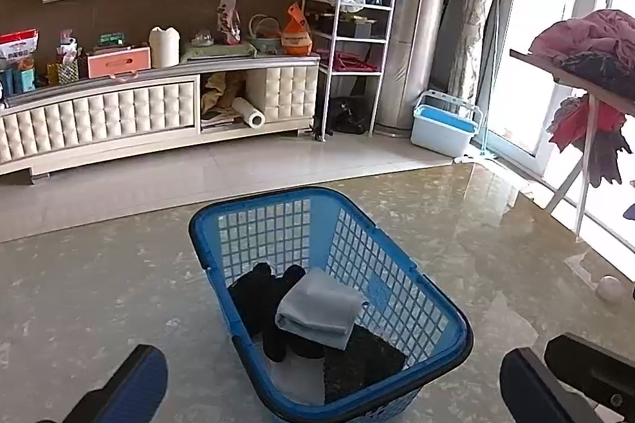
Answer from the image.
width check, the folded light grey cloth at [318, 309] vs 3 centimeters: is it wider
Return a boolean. true
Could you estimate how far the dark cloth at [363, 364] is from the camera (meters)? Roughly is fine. 0.32 meters
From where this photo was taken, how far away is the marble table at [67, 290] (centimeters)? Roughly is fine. 44 centimeters
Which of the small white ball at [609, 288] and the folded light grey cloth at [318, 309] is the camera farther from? the small white ball
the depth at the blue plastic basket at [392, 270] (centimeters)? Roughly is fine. 38 centimeters
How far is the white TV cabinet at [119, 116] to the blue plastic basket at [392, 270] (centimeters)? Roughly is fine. 149 centimeters
